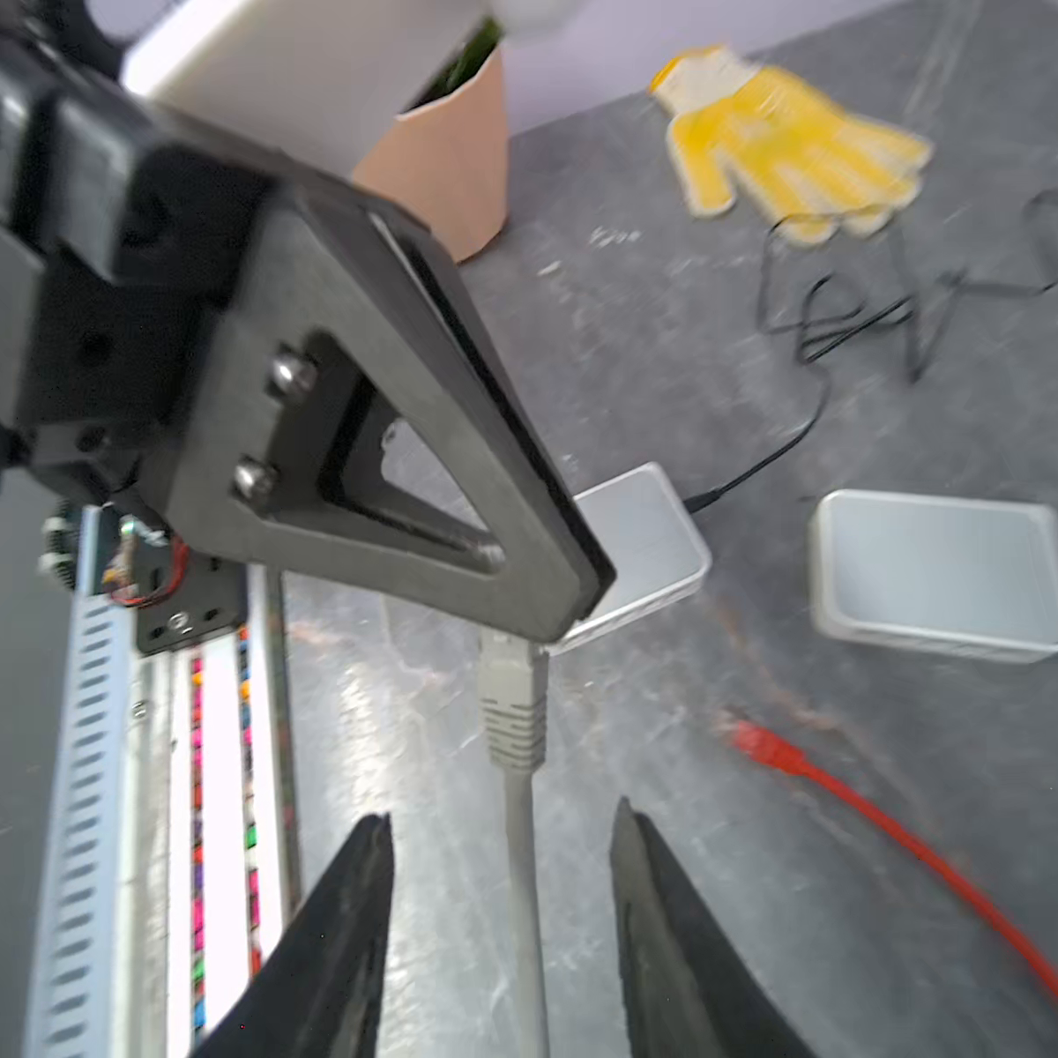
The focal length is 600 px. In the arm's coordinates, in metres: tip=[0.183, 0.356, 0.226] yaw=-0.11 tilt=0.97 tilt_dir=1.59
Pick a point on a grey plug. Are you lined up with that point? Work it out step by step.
Grey plug: pixel (510, 696)
Going straight down, the gripper lands at: (575, 850)
Gap right in the image ≈ 0.001 m
Gap up in the image ≈ 0.025 m
Image right, in the arm's axes = (cos(yaw), sin(yaw)) = (cos(-0.11), sin(-0.11)) = (0.994, -0.110)
Image up, in the arm's axes = (-sin(yaw), cos(yaw)) = (0.110, 0.994)
Move = gap right * image right + gap up * image up = 0.001 * (0.994, -0.110) + 0.025 * (0.110, 0.994) = (0.004, 0.025) m
Goal = tip + move = (0.183, 0.356) + (0.004, 0.025) = (0.187, 0.381) m
Distance to move = sqrt(0.004^2 + 0.025^2) = 0.025 m
Lined up (within 0.02 m)? 0.025 >= 0.02, so no
